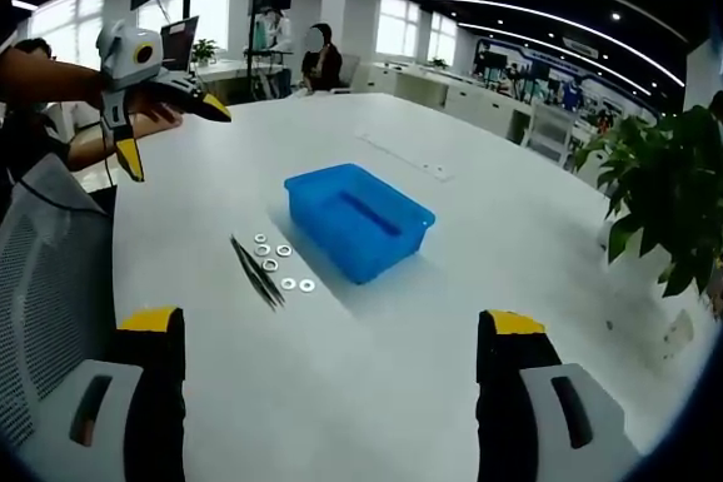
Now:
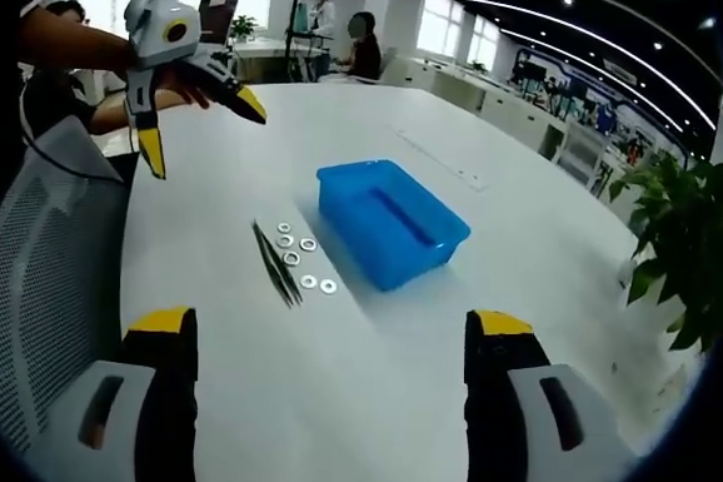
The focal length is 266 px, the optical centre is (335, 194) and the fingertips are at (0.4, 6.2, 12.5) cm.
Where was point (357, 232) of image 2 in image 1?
[327, 232]
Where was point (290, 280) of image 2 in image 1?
[271, 285]
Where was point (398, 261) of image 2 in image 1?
[370, 255]
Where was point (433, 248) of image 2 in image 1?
[402, 239]
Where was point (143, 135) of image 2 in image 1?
[121, 145]
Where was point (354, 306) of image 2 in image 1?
[333, 300]
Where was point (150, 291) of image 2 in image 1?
[140, 303]
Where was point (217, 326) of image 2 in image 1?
[206, 332]
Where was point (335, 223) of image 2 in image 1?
[307, 228]
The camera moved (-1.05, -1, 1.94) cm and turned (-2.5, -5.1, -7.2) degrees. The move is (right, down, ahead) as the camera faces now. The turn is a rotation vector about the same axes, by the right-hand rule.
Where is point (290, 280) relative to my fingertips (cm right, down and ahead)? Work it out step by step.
Match in image 1: (271, 285)
Lens distortion: small
Corrected for the turn = (271, 285) rotated by (2.5, 5.1, 7.2) degrees = (286, 264)
Parallax in y = 264 - 280 = -16 px
Pixels from centre = 264 - 194 = 70 px
Depth = (focal length * move down - pixels from centre * move ahead) / parallax = (266 * (-1) - 70 * 1.94) / (-16) = (-266 - 135.8) / (-16) = -401.8 / (-16) = 25.1 cm
Right of the camera: about -4.5 cm
Down from the camera: about 8.5 cm
Offset = (right, down, depth) - fingertips = (-4.5, 8.5, 25.1) - (0.4, 6.2, 12.5) = (-4.9, 2.3, 12.6) cm
If I closed now, would that point be between the fingertips? no
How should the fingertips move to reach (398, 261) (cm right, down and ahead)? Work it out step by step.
Match in image 1: (370, 255)
Lens distortion: too large to triangulate
Depth by eye: about 22.5 cm
Right of the camera: about 5.6 cm
Down from the camera: about 5.8 cm
Offset = (right, down, depth) - fingertips = (5.6, 5.8, 22.5) - (0.4, 6.2, 12.5) = (5.2, -0.4, 10.0) cm
If I closed now, would that point be between the fingertips? no
